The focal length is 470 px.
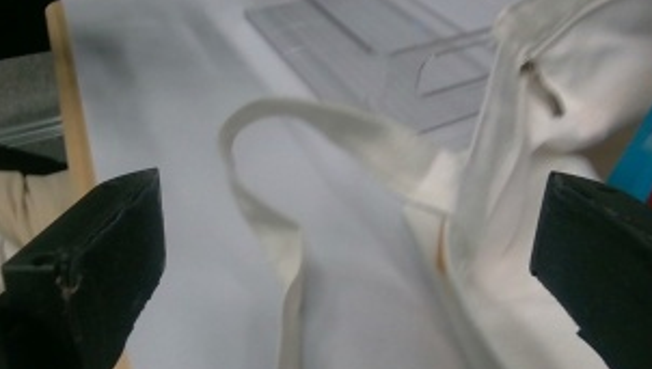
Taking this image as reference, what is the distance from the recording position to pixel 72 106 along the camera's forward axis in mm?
376

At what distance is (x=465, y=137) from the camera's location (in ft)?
1.147

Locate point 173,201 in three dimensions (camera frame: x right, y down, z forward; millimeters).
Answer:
(-99, 11, 299)

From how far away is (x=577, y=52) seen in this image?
254 millimetres

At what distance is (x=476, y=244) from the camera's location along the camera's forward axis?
185 millimetres

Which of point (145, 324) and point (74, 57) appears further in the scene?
point (74, 57)

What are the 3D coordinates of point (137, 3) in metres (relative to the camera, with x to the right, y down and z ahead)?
(-0.210, -0.201, 0.504)

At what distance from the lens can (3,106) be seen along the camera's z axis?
1.377 m

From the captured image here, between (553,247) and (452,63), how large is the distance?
274 mm

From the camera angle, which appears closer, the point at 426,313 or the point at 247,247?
the point at 426,313

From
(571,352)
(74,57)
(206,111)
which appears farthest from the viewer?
(74,57)

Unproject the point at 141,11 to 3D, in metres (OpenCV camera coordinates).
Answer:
(-0.199, -0.186, 0.490)

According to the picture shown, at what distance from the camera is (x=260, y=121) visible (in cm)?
35.9

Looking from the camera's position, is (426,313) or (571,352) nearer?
(571,352)

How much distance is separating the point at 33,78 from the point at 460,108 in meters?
1.576

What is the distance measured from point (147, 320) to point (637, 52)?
0.966ft

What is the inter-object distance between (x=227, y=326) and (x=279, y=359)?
32 millimetres

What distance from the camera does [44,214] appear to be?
347 millimetres

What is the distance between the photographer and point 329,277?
260 mm

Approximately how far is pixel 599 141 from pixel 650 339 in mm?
195

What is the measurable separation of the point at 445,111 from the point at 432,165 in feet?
0.618

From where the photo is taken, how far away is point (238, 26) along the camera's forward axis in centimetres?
46.7

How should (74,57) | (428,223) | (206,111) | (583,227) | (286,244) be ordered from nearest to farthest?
(583,227)
(286,244)
(428,223)
(206,111)
(74,57)
